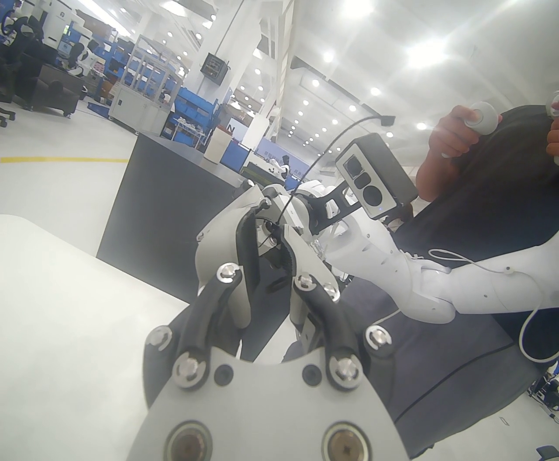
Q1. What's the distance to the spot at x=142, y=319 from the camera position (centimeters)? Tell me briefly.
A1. About 39 centimetres from the camera.

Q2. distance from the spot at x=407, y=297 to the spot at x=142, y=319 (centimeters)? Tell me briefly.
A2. 51 centimetres

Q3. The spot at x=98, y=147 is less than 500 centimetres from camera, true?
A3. Yes

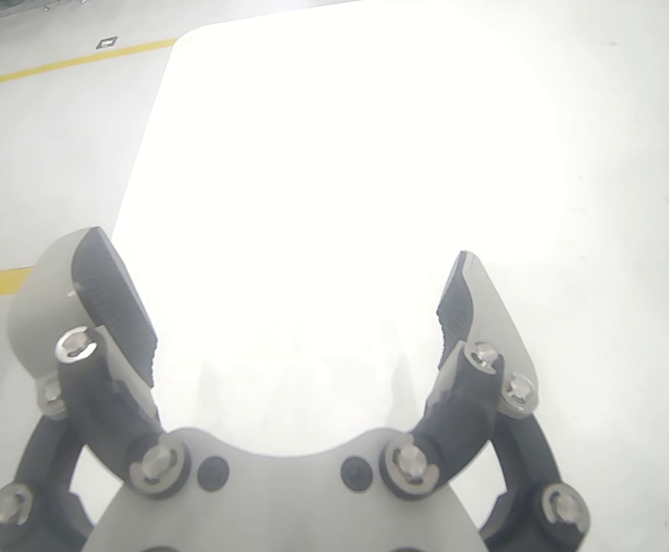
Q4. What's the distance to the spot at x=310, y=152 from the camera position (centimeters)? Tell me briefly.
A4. About 31 centimetres from the camera.

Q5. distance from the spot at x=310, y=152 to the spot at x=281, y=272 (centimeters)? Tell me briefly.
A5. 13 centimetres

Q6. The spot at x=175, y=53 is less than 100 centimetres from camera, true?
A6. Yes

